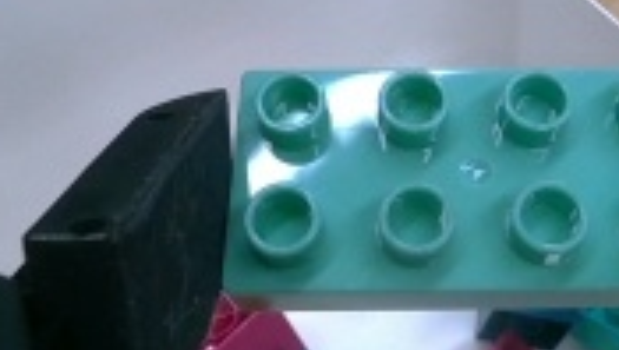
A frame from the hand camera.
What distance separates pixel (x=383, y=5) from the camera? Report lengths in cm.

30.8 centimeters from the camera.

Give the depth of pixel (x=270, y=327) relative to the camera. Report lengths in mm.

About 267 millimeters from the camera.

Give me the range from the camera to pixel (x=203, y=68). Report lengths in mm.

That's 268 millimeters.

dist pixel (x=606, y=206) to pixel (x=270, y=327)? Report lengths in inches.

That's roughly 7.4 inches.

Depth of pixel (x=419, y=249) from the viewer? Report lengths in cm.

Maybe 8.6 centimeters.

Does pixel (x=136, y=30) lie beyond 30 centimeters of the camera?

No

